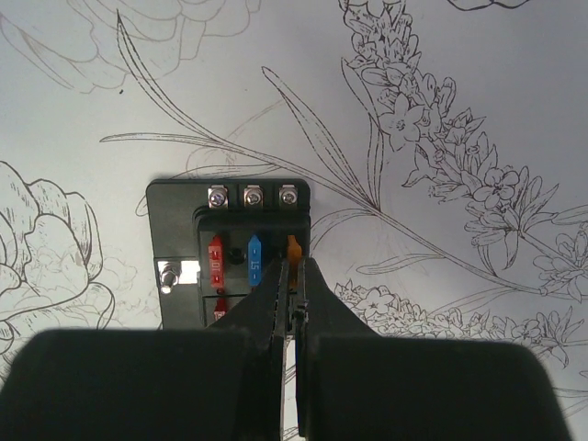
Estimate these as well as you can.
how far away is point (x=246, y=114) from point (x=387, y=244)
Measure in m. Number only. 0.09
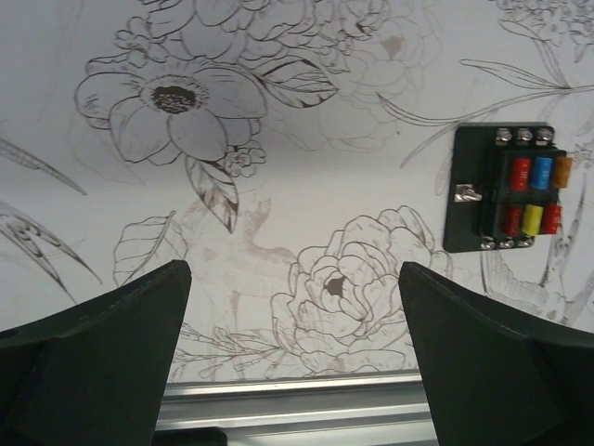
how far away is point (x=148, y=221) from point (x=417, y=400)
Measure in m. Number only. 0.25
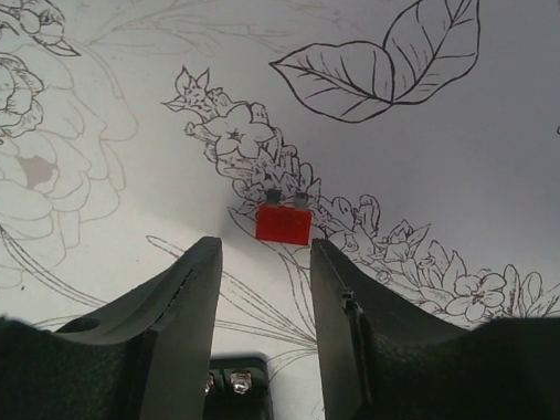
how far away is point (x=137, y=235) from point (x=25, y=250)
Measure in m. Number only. 0.04
